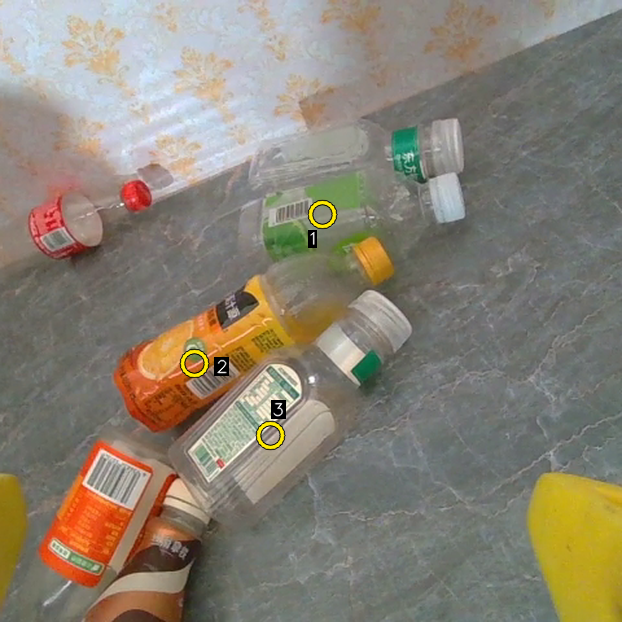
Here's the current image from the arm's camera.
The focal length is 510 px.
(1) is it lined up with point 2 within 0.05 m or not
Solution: no
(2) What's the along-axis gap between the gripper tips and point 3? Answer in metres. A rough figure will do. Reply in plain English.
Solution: Estimated 0.15 m.
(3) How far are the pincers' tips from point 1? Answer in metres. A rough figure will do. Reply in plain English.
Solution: Approximately 0.28 m.
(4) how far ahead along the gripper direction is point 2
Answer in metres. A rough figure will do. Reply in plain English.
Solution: Point 2 is 0.22 m ahead.
